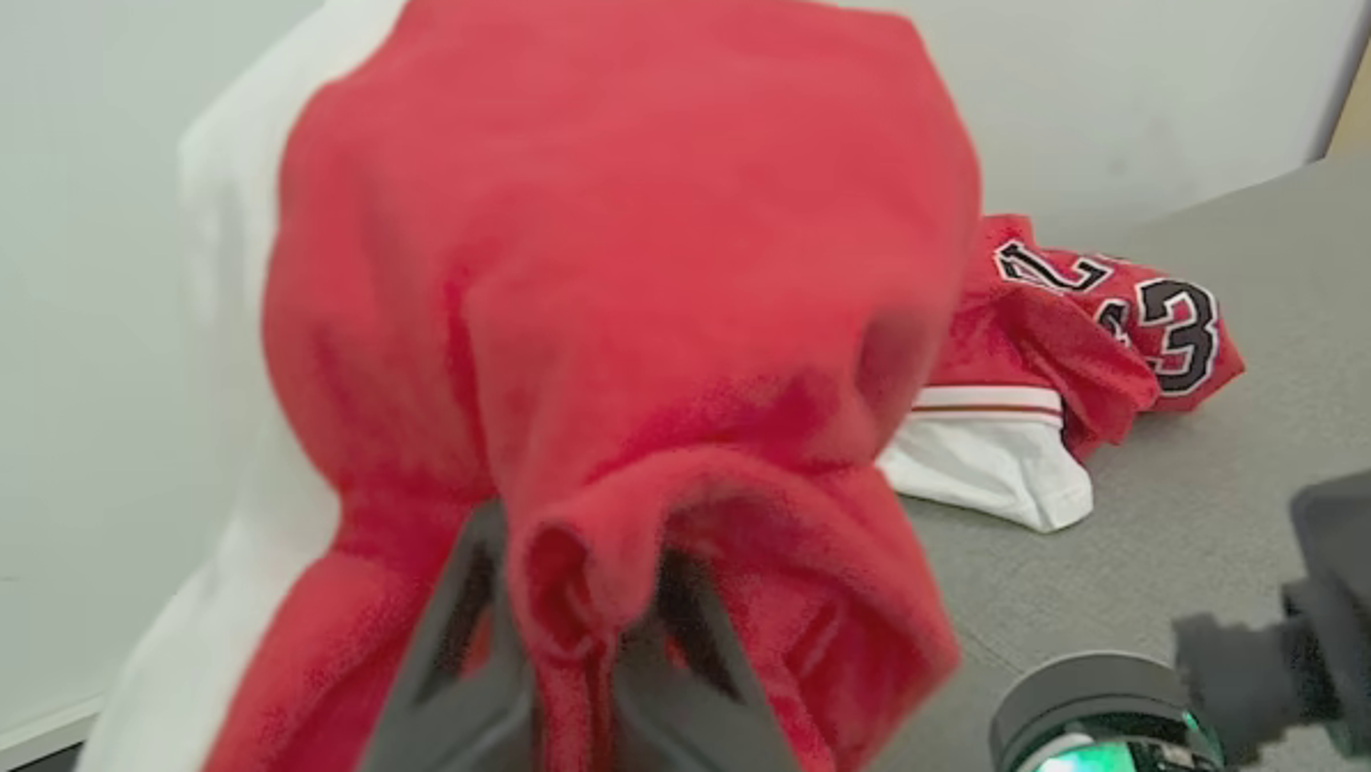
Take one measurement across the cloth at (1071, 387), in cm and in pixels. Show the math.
Real span ≈ 13.9 cm
Edge pixels: (1015, 521), (1125, 263)
Span in pixels = √((1125 − 1015)² + (521 − 263)²) = 280 px
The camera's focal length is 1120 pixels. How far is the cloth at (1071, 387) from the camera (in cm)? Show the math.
Distance = focal length × real span / span in pixels = 1120 × 13.9 / 280 = 55.6 cm
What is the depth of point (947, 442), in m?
0.579
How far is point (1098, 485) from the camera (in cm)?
58.4
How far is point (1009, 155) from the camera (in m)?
1.174
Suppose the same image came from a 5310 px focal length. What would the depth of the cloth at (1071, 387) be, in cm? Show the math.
Distance = focal length × real span / span in pixels = 5310 × 13.9 / 280 = 263.6 cm
